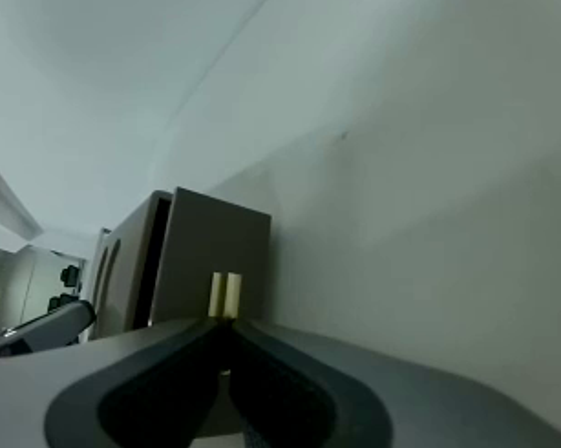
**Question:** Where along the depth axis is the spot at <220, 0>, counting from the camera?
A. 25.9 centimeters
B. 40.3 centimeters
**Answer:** A.

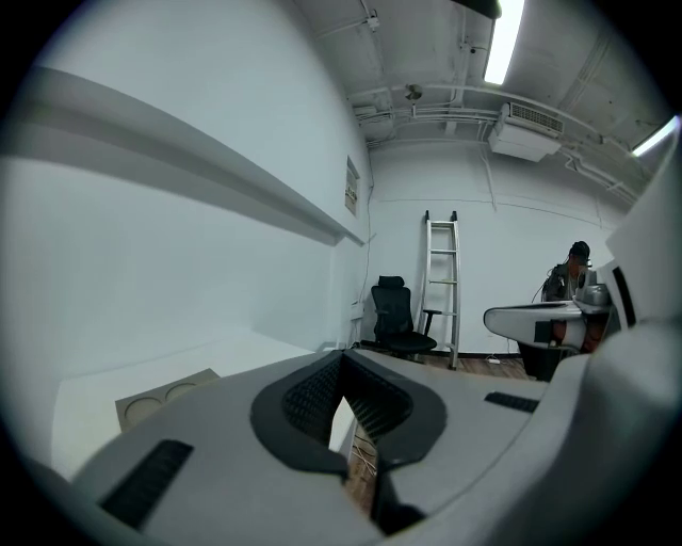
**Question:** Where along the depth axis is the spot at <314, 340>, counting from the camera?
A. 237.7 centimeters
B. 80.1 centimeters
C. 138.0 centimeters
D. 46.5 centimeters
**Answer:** C.

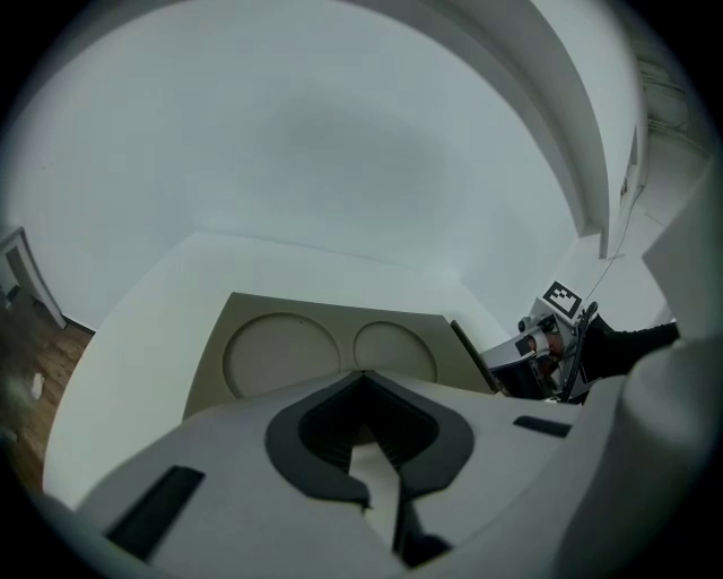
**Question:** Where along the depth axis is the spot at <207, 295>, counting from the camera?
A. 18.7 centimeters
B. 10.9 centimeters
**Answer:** A.

